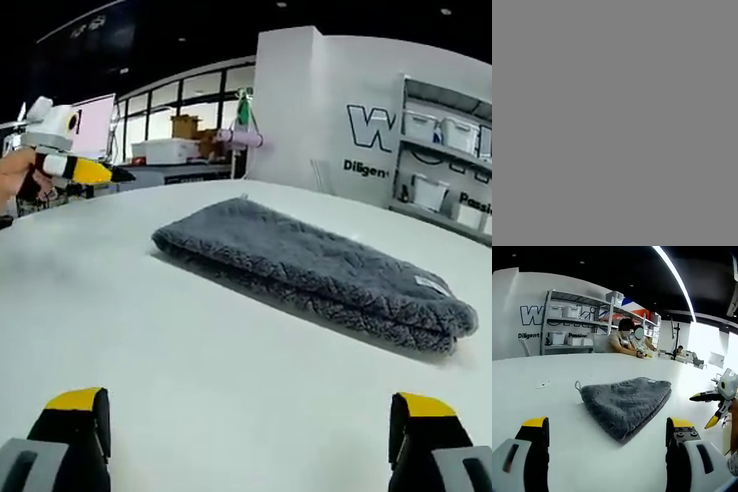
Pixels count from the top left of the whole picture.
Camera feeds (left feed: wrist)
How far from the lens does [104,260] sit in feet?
1.000

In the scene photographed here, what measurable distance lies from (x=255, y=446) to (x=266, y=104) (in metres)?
3.110

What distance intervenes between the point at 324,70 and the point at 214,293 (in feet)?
9.964

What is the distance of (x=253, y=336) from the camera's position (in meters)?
0.196

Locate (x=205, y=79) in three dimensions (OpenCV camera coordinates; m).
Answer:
(-0.705, -2.905, 3.760)

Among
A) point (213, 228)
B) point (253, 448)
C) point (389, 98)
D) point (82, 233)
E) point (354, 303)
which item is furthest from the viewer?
point (389, 98)

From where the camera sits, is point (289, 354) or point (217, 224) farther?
point (217, 224)

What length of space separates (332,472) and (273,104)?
3.087 m

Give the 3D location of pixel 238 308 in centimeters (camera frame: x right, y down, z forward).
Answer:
(-0.7, 5.8, 23.3)

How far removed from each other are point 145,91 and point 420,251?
6111 mm

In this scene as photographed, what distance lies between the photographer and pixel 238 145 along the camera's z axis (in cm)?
248.1

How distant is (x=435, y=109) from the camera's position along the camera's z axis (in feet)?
5.868

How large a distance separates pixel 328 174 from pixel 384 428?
2844 millimetres

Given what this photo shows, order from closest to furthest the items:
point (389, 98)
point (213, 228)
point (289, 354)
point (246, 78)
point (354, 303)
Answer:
1. point (289, 354)
2. point (354, 303)
3. point (213, 228)
4. point (389, 98)
5. point (246, 78)

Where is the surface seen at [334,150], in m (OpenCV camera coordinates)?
(0.952, -1.063, 2.570)

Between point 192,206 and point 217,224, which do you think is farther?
point 192,206

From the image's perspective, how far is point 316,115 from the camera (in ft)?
8.097

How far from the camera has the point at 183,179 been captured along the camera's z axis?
2469 millimetres

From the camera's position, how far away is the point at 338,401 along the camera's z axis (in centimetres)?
13.7

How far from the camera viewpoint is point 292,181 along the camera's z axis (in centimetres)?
278.4

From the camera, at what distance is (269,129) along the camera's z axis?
8.969 feet

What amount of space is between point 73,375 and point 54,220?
0.513m

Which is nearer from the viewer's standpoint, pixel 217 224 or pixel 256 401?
pixel 256 401
